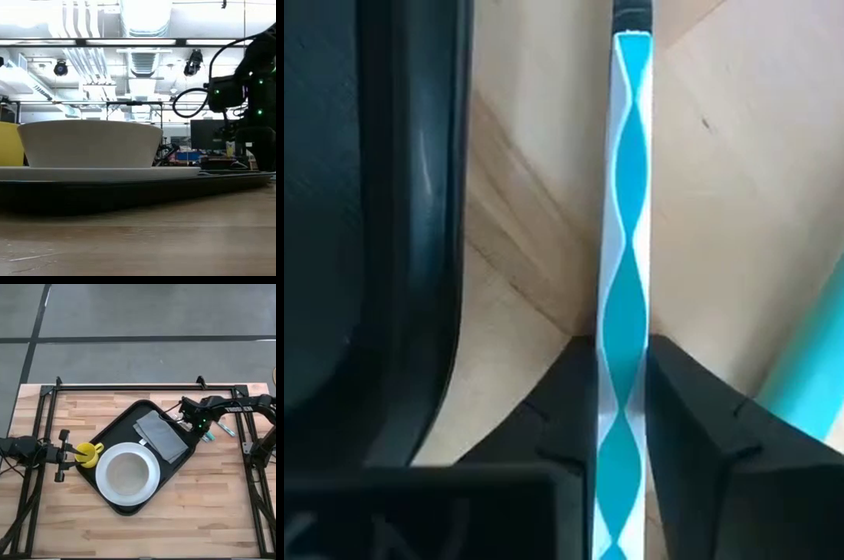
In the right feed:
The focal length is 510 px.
Query: Depth estimate for the teal-and-white striped handle @ [622, 185], please.
a) 8.7 cm
b) 3.9 cm
Result: a) 8.7 cm
Query: What distance separates the spot at pixel [404, 44] from the camera?
a) 4.0 cm
b) 15.2 cm
c) 29.7 cm
d) 7.8 cm
Result: d) 7.8 cm
Query: What is the depth value of the spot at pixel [653, 196]?
a) 41.8 cm
b) 4.7 cm
c) 20.1 cm
d) 9.7 cm
Result: d) 9.7 cm
Query: I need to know: is the spot at pixel [440, 258] over 20 cm from the camera?
a) Yes
b) No
Result: b) No
